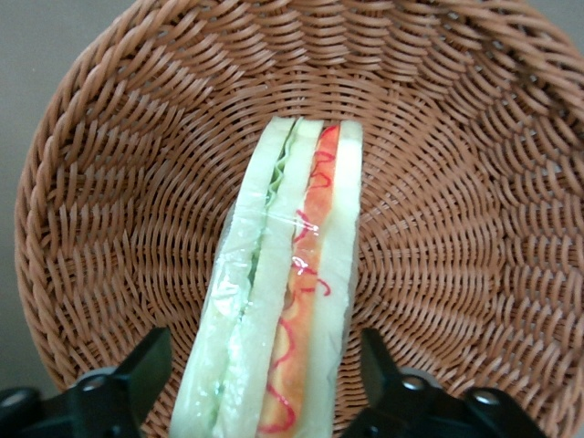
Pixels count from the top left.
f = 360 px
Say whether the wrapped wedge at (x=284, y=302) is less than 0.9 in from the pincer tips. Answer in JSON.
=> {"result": false}
